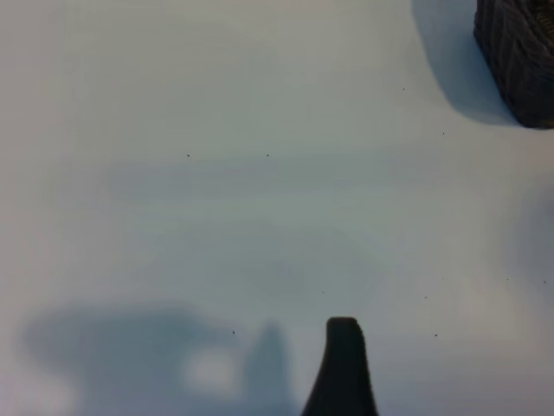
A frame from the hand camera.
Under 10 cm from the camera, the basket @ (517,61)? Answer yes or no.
no
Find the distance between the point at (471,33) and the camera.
about 39.0 cm
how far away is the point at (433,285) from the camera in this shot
about 27.7 cm
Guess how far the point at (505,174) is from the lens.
about 32.0 cm
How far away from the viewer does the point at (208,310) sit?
about 26.6 cm
